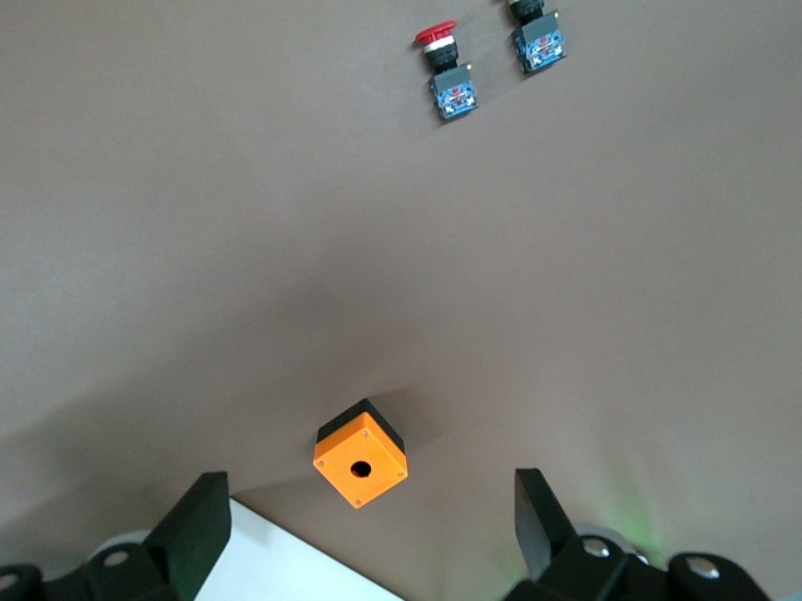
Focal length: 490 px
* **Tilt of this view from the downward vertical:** 19°
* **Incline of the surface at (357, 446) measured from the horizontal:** 3°
